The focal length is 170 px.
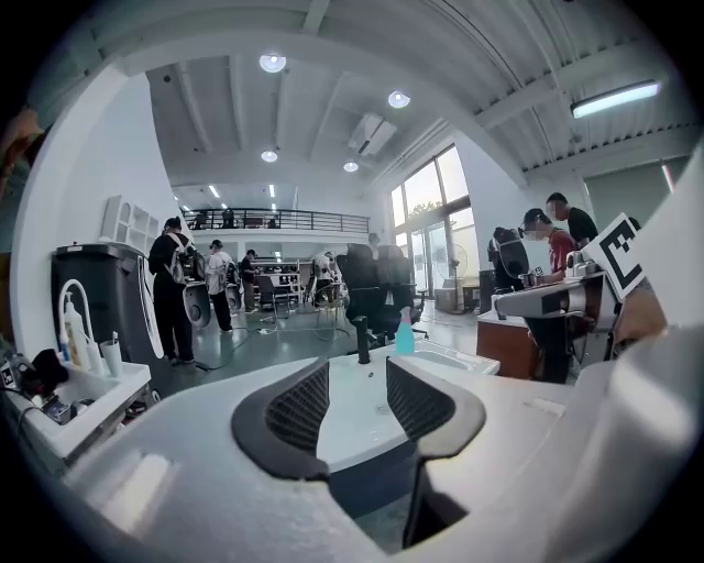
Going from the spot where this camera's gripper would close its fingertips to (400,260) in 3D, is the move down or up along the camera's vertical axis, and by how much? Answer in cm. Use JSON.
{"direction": "up", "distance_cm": 24.1}

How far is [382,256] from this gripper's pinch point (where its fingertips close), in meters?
1.76

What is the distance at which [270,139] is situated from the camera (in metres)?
4.40

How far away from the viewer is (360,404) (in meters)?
0.37

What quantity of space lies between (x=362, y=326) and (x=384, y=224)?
6.12m

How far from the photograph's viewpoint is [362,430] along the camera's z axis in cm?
28.4

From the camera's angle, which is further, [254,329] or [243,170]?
[243,170]

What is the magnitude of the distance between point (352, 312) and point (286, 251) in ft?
18.24

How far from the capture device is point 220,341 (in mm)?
1911

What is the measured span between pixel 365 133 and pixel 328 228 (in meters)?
3.61

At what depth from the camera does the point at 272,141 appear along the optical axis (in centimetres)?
450.5

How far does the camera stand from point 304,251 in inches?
250.25

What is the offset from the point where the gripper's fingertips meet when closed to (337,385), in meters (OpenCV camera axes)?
(-0.061, 0.279, 0.347)

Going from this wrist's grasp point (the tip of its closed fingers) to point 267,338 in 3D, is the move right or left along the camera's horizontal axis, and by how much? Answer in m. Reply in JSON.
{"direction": "left", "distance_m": 1.269}

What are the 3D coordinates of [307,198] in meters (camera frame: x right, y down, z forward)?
(-1.844, -3.118, 6.044)

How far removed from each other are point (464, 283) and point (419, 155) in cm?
414.8

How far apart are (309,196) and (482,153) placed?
18.880 ft

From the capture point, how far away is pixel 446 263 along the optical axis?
4.28 metres

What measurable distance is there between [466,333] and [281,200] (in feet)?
24.74

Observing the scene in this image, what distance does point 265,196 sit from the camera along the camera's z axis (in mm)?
5956

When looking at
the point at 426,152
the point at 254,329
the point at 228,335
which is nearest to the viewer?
the point at 228,335

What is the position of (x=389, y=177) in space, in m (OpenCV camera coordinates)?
(1.341, -3.783, 5.650)

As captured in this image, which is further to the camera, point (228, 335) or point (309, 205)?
point (309, 205)

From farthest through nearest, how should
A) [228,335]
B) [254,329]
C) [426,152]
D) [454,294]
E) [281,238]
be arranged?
1. [281,238]
2. [426,152]
3. [454,294]
4. [254,329]
5. [228,335]

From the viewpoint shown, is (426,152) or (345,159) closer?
(426,152)

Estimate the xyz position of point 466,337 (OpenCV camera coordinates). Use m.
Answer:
(1.486, 0.788, 1.882)

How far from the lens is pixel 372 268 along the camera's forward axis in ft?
5.75
